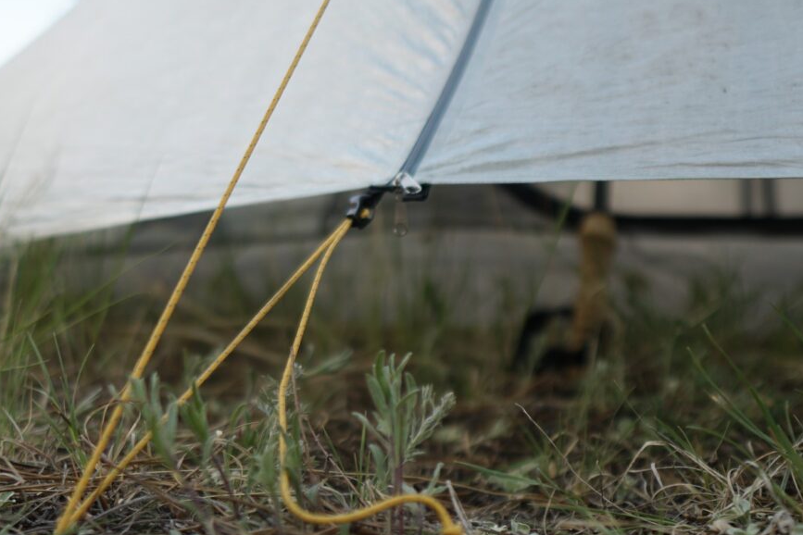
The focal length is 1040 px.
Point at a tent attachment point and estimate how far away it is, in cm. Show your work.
Location: (377, 195)
Endpoints: (346, 216), (428, 183)
Apparent span = sqrt((428 - 346)**2 + (216 - 183)**2) = 88 px
Real span ~ 5.8 cm
Distance from the camera = focal length * real span / apparent span = 1040 * 5.8 / 88 = 68.5 cm
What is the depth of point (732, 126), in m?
0.669
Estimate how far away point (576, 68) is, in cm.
71.8
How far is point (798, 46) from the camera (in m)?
0.682
